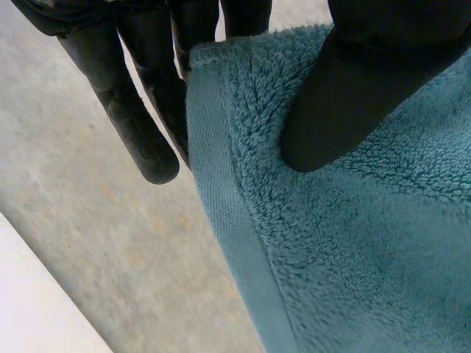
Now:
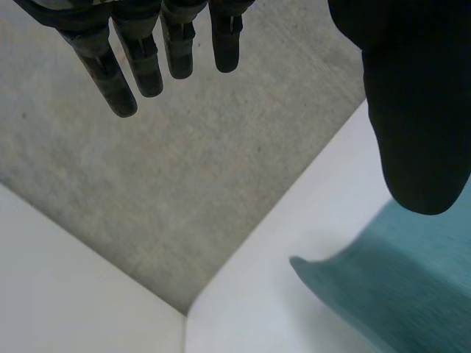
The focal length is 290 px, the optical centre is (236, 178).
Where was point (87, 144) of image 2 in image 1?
[144, 281]
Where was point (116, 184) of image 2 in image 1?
[159, 316]
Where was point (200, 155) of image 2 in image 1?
[228, 301]
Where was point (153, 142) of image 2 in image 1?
[194, 286]
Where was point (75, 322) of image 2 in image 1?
out of view
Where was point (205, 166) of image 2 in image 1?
[231, 311]
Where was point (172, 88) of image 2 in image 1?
[215, 246]
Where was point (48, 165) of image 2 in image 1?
[112, 294]
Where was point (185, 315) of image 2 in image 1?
out of view
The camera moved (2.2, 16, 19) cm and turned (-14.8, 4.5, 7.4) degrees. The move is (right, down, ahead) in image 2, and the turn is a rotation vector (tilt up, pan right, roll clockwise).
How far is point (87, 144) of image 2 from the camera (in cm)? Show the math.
In image 1: (144, 281)
Lens distortion: small
Corrected for the turn = (144, 281) rotated by (14.8, -4.5, -7.4) degrees = (134, 216)
Parallax in y = 216 - 144 = 72 px
Pixels from centre = 216 - 178 = 38 px
Depth = (focal length * move down - pixels from centre * move ahead) / parallax = (290 * 16 - 38 * 19) / 72 = (4640 - 722) / 72 = 3918 / 72 = 54.4 cm
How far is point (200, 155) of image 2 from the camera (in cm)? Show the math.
In image 1: (228, 301)
Lens distortion: small
Corrected for the turn = (228, 301) rotated by (14.8, -4.5, -7.4) degrees = (217, 222)
Parallax in y = 222 - 155 = 67 px
Pixels from centre = 222 - 178 = 44 px
Depth = (focal length * move down - pixels from centre * move ahead) / parallax = (290 * 16 - 44 * 19) / 67 = (4640 - 836) / 67 = 3804 / 67 = 56.8 cm
